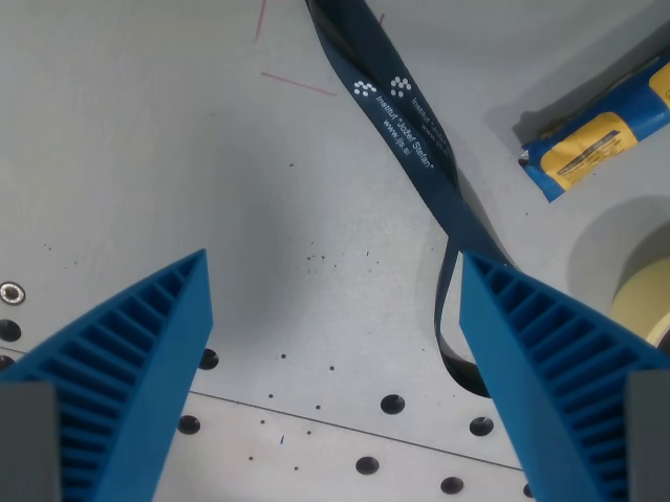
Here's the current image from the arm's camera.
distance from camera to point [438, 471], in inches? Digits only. 20.1
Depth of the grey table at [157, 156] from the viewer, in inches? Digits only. 15.7
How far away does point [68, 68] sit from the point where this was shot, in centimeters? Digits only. 37.7
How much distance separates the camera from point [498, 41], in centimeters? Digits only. 37.2
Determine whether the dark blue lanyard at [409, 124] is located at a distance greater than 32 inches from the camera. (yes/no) no
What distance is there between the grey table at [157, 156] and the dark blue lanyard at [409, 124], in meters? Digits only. 0.158
